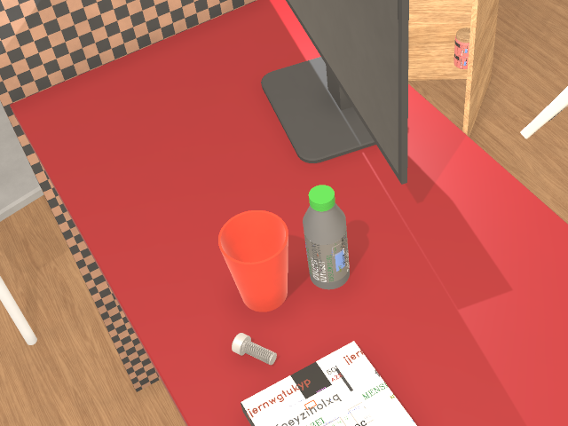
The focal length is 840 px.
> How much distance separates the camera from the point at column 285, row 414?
36.5 inches
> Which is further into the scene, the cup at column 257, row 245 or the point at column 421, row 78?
The point at column 421, row 78
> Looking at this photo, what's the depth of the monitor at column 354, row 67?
42.8 inches
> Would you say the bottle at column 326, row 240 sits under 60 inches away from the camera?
Yep
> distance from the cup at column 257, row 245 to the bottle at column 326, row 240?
4.0 inches
